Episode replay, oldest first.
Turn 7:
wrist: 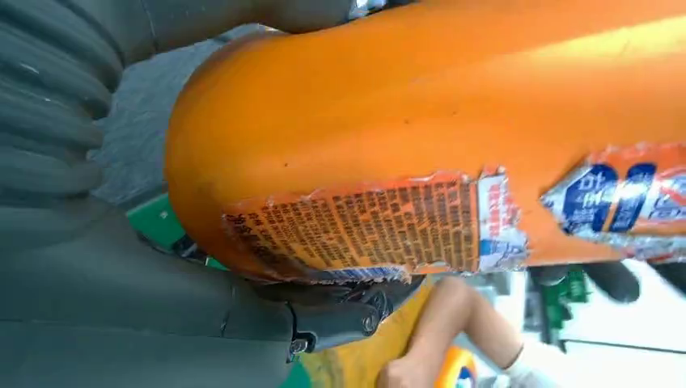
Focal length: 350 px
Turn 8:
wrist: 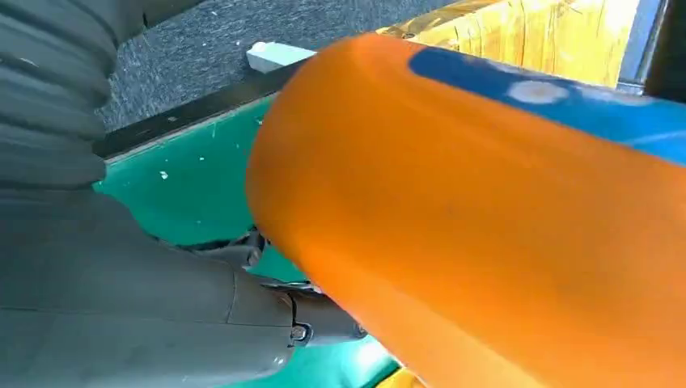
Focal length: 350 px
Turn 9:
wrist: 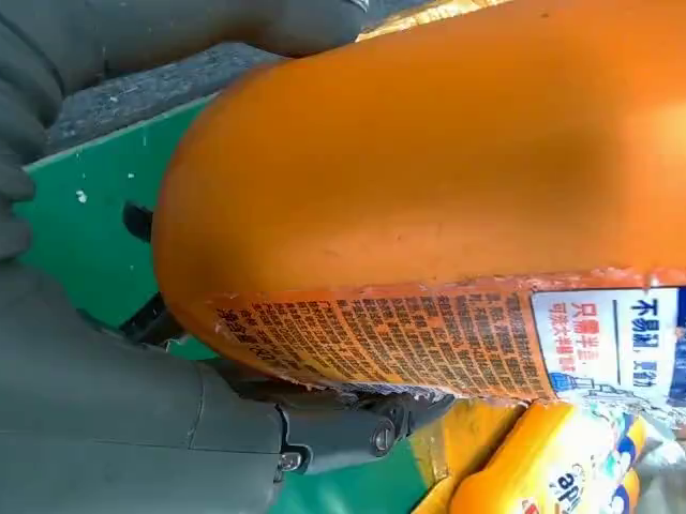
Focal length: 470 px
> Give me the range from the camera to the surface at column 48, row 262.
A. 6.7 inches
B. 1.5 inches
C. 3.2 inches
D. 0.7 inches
A
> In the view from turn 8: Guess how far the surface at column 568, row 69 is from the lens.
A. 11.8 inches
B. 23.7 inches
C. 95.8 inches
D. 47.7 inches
A
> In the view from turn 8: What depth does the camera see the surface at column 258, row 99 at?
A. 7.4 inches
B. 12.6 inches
A
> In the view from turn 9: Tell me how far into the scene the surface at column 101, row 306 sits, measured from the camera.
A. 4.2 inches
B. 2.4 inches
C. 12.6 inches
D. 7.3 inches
D
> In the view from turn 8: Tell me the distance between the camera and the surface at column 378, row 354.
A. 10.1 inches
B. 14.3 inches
B
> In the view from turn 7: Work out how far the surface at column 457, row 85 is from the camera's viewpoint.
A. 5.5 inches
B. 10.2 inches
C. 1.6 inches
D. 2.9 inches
D
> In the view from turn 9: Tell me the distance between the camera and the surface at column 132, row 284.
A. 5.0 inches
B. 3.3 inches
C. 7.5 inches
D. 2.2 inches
C
